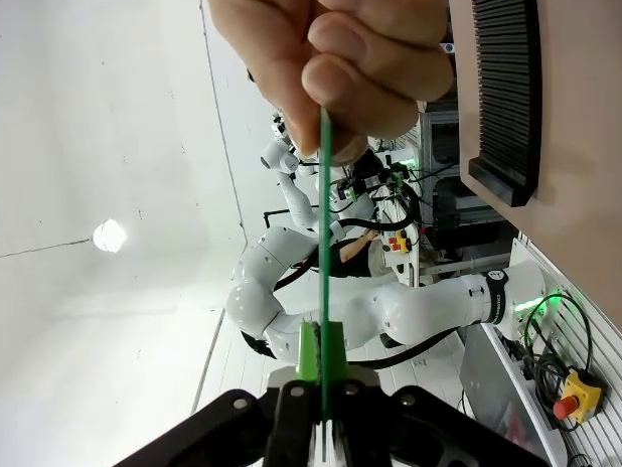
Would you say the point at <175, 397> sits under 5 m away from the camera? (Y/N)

Y

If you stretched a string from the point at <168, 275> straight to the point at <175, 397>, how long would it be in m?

2.34 m

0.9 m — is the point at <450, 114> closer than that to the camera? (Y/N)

N

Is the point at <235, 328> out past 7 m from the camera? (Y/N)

N

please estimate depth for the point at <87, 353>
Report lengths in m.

3.61 m

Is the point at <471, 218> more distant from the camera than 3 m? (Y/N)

N

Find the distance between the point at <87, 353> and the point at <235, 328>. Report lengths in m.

1.91 m

